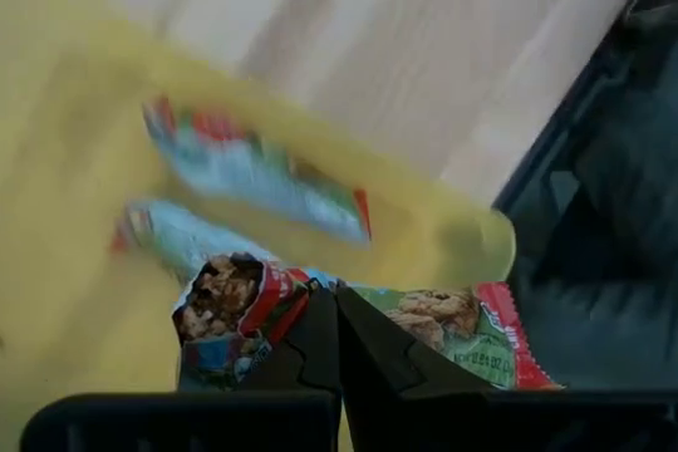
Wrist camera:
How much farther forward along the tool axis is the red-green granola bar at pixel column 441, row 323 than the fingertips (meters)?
0.009 meters
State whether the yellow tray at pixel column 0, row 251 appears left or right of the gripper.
left
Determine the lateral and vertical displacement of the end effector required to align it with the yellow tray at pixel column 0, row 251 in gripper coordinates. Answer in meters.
left by 0.175 meters / down by 0.034 meters
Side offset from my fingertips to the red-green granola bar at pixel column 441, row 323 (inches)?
right by 1.4 inches
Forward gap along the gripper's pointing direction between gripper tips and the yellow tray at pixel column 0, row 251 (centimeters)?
11.2 centimeters
